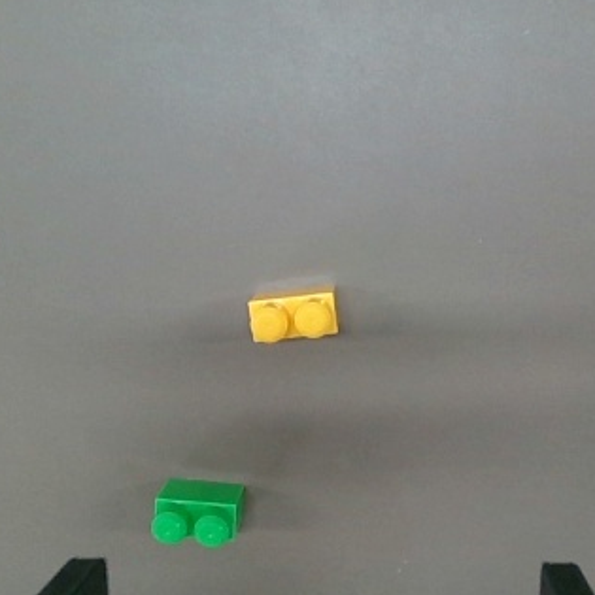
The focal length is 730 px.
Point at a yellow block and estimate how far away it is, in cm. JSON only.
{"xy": [282, 316], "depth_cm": 53.0}
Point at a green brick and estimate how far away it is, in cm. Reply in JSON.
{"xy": [193, 509], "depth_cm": 55.9}
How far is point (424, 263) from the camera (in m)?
0.57
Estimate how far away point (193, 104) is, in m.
0.54
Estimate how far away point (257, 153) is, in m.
0.55
